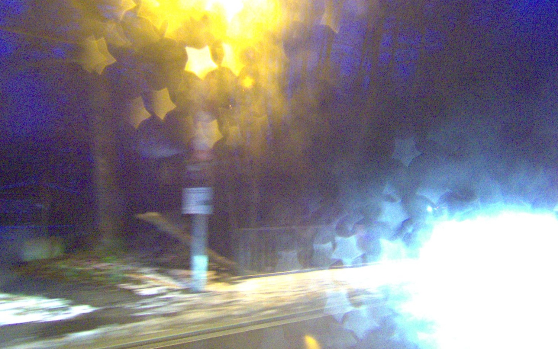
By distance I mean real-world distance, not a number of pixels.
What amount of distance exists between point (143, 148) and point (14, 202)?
19159 mm

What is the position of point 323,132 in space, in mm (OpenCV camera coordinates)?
(2581, -2351, 21446)

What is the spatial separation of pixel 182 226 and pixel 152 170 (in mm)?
15366

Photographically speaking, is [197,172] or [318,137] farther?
[318,137]

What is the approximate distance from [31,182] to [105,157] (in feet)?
99.6

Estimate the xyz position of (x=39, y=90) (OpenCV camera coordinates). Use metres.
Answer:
(-7.97, -2.68, 12.45)

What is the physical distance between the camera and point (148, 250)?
33.8 ft

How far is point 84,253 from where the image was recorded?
863cm

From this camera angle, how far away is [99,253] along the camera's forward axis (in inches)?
344

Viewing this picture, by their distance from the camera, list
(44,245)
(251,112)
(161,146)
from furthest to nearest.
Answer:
(161,146) > (251,112) > (44,245)

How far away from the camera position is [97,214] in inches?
363

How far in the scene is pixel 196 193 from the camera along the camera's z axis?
6.06 meters

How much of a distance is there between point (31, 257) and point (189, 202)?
503 centimetres

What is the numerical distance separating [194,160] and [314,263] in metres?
16.1

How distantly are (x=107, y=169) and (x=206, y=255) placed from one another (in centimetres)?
317

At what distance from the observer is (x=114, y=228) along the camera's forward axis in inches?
366

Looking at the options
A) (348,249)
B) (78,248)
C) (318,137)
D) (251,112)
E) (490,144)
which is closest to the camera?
(348,249)

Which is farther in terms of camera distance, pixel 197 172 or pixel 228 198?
pixel 228 198

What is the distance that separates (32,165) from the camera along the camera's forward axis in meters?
43.2

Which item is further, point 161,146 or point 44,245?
point 161,146

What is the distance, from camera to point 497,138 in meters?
15.8

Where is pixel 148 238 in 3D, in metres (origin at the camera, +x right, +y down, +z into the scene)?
(-5.62, 2.64, 15.72)

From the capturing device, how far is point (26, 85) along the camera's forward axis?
43.4 feet
